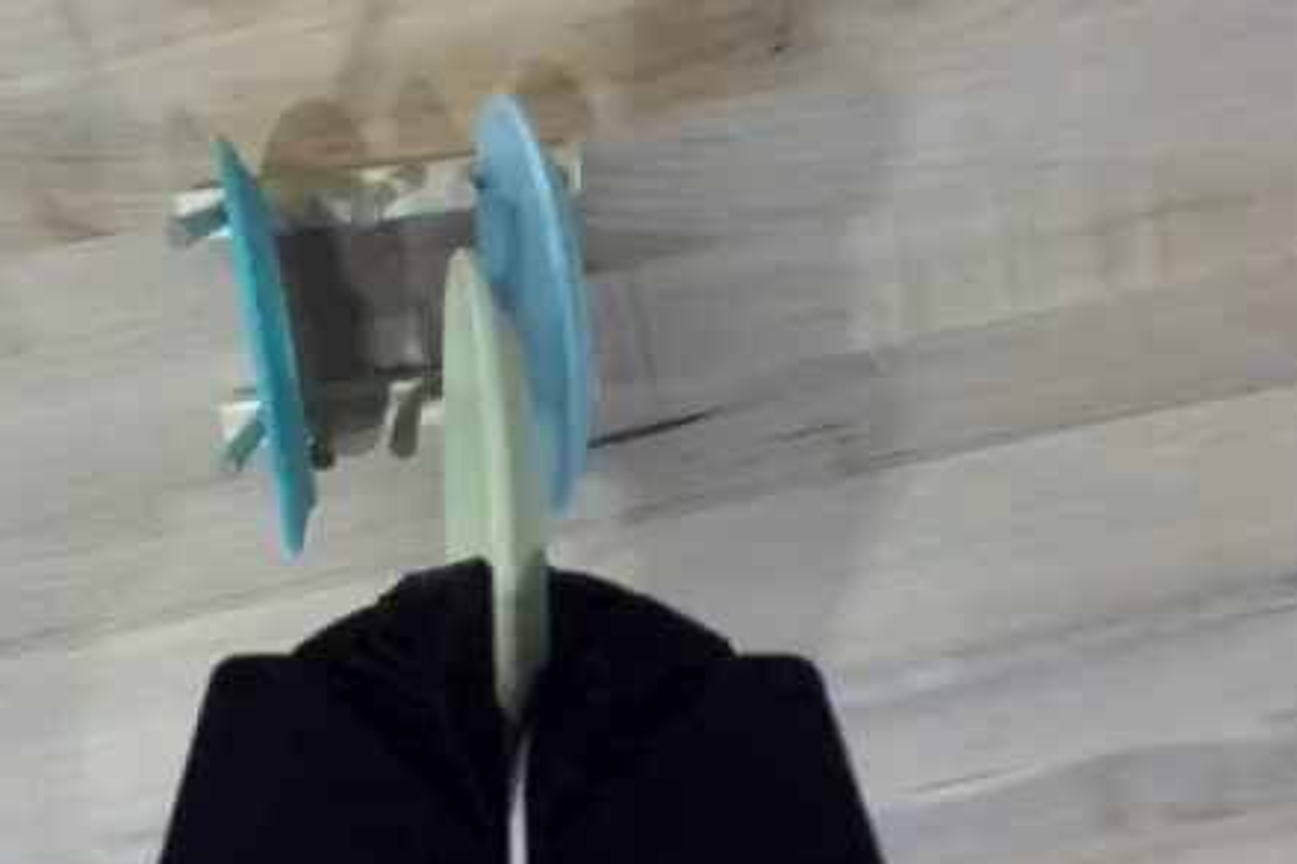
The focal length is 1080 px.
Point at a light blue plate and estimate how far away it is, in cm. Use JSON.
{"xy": [246, 207], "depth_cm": 26.1}
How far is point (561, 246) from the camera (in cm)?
24.5
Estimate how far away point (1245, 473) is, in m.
0.40
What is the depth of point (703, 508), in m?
0.39
